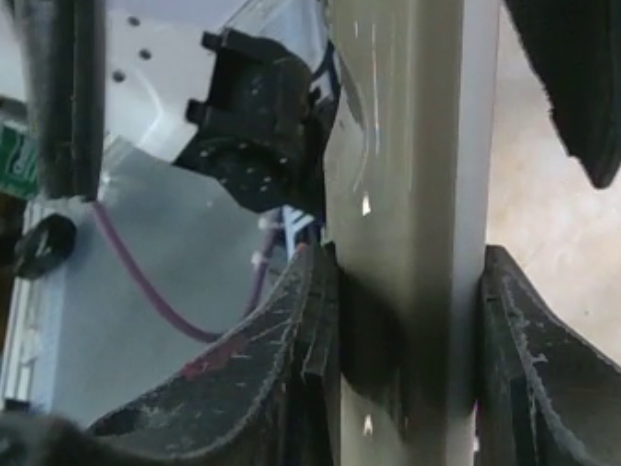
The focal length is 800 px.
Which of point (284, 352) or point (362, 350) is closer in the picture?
point (284, 352)

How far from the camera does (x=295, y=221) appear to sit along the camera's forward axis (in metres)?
0.611

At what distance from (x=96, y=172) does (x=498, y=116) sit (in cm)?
39.9

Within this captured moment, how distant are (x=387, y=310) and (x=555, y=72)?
0.171ft

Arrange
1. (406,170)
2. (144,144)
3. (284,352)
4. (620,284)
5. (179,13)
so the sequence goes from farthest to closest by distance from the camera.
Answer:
(179,13)
(144,144)
(620,284)
(406,170)
(284,352)

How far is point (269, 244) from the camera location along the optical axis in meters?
0.620

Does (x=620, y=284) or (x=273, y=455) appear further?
(x=620, y=284)

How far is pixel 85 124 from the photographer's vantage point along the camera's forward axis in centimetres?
11.3

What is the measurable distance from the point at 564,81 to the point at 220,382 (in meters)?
0.081

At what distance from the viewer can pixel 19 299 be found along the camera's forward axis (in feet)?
3.064

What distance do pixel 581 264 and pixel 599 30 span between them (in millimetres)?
303

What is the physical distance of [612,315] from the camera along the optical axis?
380mm

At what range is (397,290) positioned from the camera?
0.123m

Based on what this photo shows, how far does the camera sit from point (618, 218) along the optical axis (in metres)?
0.394

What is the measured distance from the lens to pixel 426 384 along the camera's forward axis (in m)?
0.128

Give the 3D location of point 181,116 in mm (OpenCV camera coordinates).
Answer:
(-68, -63, 441)

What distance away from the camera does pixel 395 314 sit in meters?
0.125

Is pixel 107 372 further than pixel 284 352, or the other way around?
pixel 107 372

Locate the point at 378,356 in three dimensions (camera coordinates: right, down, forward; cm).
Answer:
(1.1, 2.0, 13.1)

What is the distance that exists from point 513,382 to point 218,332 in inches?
21.84

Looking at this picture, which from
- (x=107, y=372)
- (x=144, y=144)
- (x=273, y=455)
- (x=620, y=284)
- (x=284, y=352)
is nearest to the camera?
(x=273, y=455)

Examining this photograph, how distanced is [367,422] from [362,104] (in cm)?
5.5

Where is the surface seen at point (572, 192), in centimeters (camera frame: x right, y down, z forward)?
(14.3, -2.2, 42.1)
